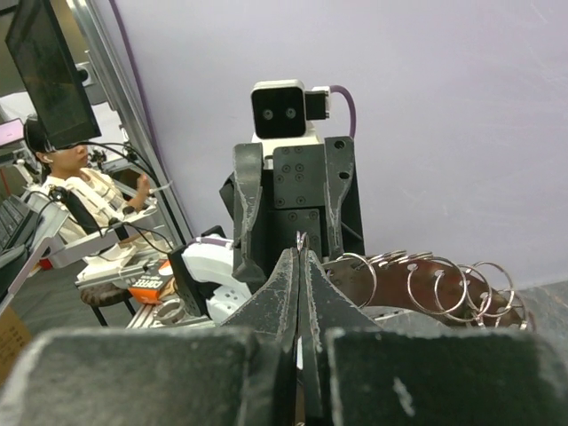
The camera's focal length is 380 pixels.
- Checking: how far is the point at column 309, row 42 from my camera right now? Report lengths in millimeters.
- 621 mm
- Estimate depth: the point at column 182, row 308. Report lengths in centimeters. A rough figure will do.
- 96 cm
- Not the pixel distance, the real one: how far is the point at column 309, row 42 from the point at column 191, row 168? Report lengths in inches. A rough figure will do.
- 12 in
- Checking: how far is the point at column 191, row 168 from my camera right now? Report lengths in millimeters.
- 733 mm
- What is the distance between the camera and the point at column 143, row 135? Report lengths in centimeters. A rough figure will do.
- 69 cm
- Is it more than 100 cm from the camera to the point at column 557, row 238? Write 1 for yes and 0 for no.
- 0
